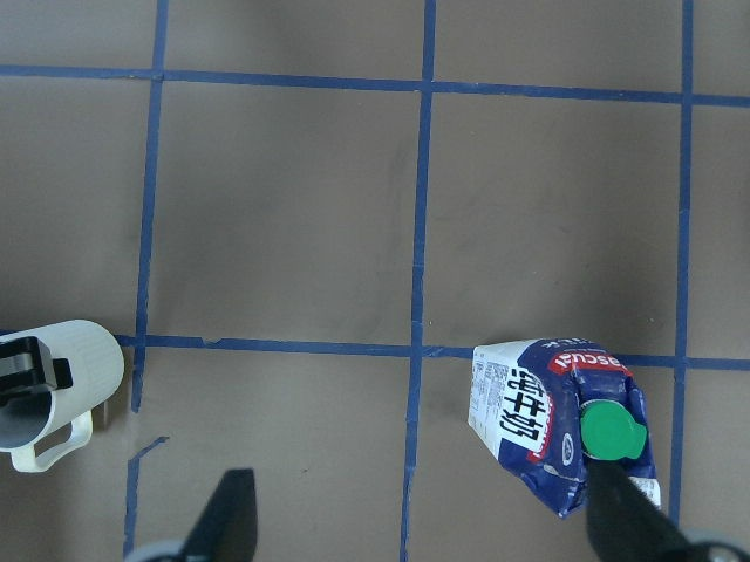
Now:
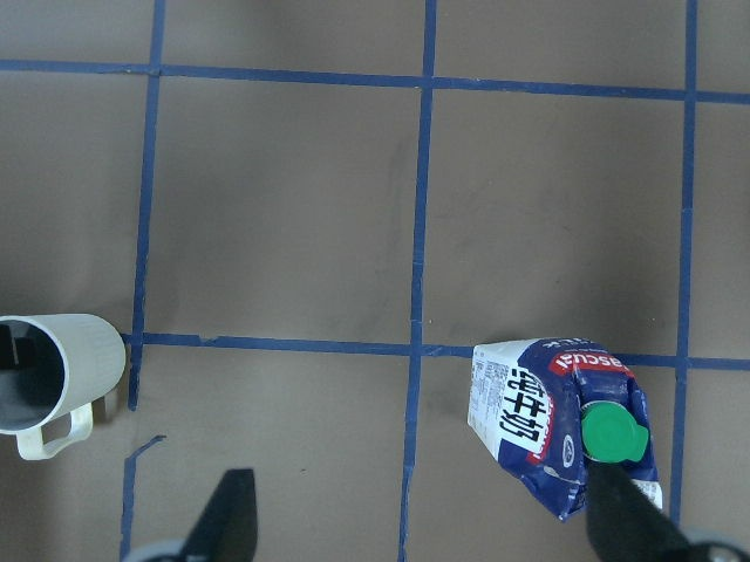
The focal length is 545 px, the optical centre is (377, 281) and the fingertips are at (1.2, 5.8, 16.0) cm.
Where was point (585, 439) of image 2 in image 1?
[584, 438]
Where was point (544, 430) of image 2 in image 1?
[543, 429]
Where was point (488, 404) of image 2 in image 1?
[488, 404]
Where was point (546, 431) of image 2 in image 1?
[546, 430]
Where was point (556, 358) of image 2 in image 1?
[555, 358]
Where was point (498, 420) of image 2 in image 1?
[498, 420]
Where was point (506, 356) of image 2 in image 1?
[506, 356]
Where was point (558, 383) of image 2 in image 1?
[557, 382]
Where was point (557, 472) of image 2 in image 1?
[556, 470]
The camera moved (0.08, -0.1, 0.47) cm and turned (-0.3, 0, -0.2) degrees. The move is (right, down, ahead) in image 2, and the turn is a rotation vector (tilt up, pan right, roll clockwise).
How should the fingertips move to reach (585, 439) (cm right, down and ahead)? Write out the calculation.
Same point in image 1: (584, 438)
Lens distortion: small
With the camera's turn undone = (584, 438) rotated by (0.3, 0, 0.2) degrees = (583, 436)
Shift in y = 436 − 439 = -3 px, too small to triangulate
Depth by eye ≈ 28.6 cm
Right of the camera = (x − centre x) × depth / focal length = (585 − 377) × 28.6 / 545 = 10.9 cm
Down from the camera = (y − centre y) × depth / focal length = (439 − 281) × 28.6 / 545 = 8.3 cm
From the fingertips = (right, down, depth) − fingertips = (10.9, 8.3, 28.6) − (1.2, 5.8, 16.0) = (9.7, 2.5, 12.6) cm
Between the fingers? no
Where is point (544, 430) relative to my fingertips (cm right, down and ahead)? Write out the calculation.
Same point in image 1: (543, 429)
Lens distortion: small
With the camera's turn undone = (543, 429) rotated by (0.3, 0, 0.2) degrees = (542, 427)
Shift in y = 427 − 430 = -3 px, too small to triangulate
Depth by eye ≈ 31.1 cm
Right of the camera = (x − centre x) × depth / focal length = (544 − 377) × 31.1 / 545 = 9.5 cm
Down from the camera = (y − centre y) × depth / focal length = (430 − 281) × 31.1 / 545 = 8.5 cm
From the fingertips = (right, down, depth) − fingertips = (9.5, 8.5, 31.1) − (1.2, 5.8, 16.0) = (8.3, 2.7, 15.1) cm
Between the fingers? no
